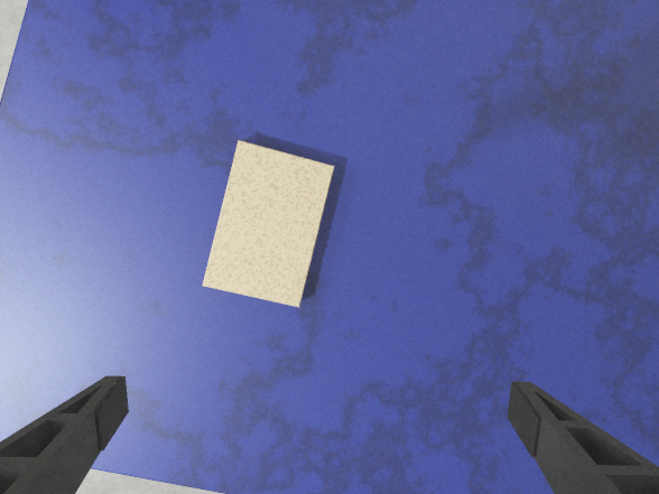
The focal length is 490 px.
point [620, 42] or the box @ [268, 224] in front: the box @ [268, 224]
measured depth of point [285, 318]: 41.7 centimetres
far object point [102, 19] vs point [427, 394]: point [427, 394]
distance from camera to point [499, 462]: 45.7 centimetres
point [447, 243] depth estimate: 43.7 centimetres
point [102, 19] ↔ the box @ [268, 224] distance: 20.8 centimetres
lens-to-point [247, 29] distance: 39.8 centimetres
